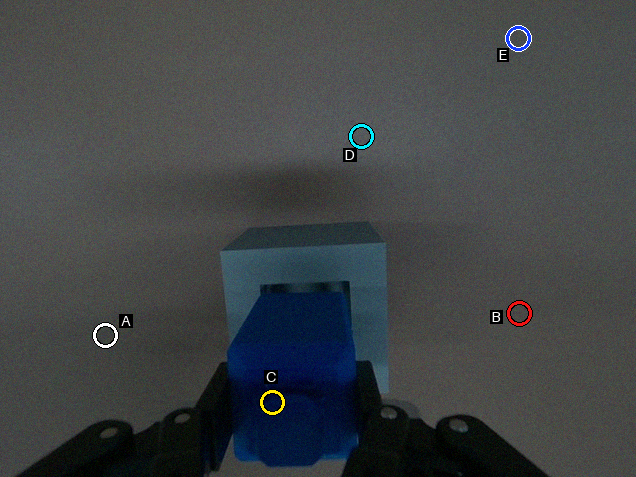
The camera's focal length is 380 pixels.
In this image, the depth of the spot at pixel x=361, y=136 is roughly two hundred seventy millimetres.
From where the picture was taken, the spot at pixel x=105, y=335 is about two hundred ninety-seven millimetres away.
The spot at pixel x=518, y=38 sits two hundred fifty-eight millimetres from the camera.
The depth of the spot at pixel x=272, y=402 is one hundred twenty-seven millimetres.
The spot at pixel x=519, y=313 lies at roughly two hundred ninety-three millimetres from the camera.
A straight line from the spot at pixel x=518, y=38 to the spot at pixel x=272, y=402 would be two hundred seventy-six millimetres long.
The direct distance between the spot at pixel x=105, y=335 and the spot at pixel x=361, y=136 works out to two hundred forty-eight millimetres.
